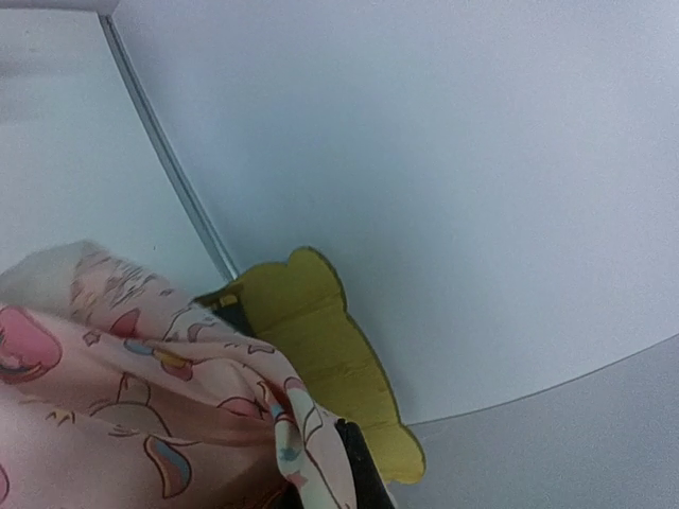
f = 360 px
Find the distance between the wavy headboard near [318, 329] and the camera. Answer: 46.3 cm
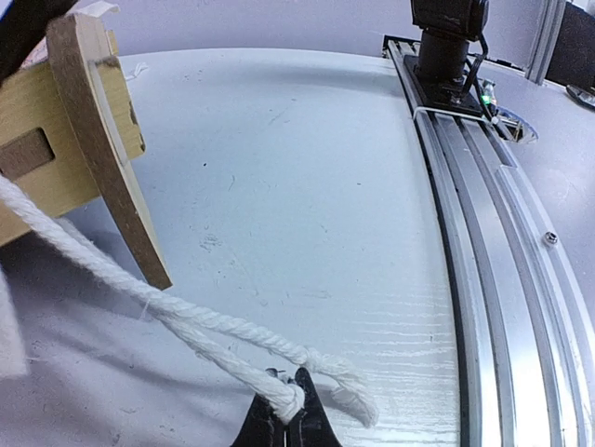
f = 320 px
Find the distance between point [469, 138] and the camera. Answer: 26.6 cm
